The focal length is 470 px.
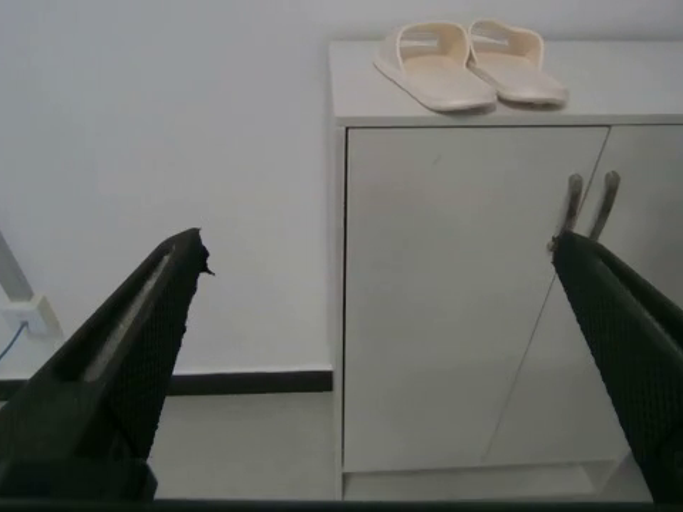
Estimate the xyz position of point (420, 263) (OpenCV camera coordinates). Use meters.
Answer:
(0.074, 0.007, 0.437)

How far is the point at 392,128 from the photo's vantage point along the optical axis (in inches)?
13.86

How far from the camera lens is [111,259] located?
69.4cm

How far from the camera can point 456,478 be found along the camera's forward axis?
0.784m

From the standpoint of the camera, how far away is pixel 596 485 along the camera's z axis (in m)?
0.789

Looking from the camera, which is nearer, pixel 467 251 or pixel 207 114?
pixel 467 251

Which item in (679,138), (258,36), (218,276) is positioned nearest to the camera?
(679,138)

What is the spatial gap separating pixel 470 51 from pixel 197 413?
751mm

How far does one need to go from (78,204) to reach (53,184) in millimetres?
39

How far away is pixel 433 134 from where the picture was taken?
35.9 centimetres

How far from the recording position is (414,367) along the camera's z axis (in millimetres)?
538

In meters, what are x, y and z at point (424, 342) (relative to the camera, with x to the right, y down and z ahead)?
(0.091, 0.095, 0.509)

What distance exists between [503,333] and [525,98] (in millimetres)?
260

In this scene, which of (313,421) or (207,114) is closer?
(207,114)

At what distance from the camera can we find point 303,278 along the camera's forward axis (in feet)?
2.412

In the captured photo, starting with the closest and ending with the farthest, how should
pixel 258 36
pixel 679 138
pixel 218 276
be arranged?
1. pixel 679 138
2. pixel 258 36
3. pixel 218 276

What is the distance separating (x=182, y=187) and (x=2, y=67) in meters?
0.235

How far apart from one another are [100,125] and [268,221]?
9.57 inches

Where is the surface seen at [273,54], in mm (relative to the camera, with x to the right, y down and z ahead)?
(-79, -236, 547)

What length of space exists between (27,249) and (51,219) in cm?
7.1

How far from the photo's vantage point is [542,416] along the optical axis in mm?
628

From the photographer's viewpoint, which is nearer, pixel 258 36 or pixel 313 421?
pixel 258 36

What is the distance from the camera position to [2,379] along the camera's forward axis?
0.830 m
